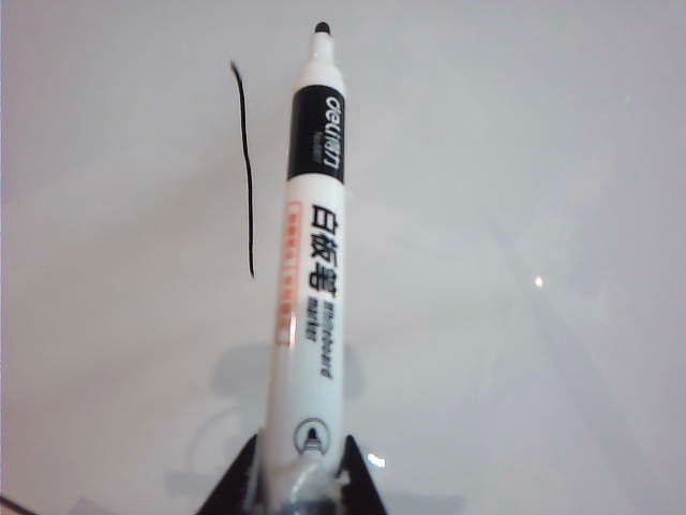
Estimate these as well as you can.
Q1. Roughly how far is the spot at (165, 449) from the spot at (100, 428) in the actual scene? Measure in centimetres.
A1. 6.6 cm.

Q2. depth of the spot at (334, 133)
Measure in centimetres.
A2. 12.6 cm.

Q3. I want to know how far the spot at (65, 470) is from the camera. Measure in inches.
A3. 18.4 in.

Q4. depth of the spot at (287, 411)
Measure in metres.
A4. 0.093 m.

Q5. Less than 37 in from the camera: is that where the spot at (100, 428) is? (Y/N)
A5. Y.

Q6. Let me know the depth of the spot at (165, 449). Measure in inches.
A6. 16.1 in.

